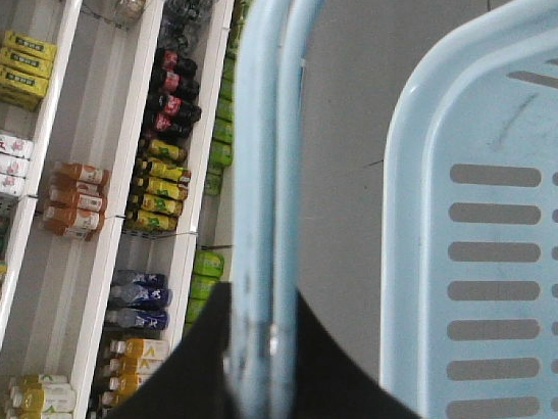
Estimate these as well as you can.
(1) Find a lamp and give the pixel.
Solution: no lamp in this image
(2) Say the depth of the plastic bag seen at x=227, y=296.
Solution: not in the image
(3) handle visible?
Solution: yes
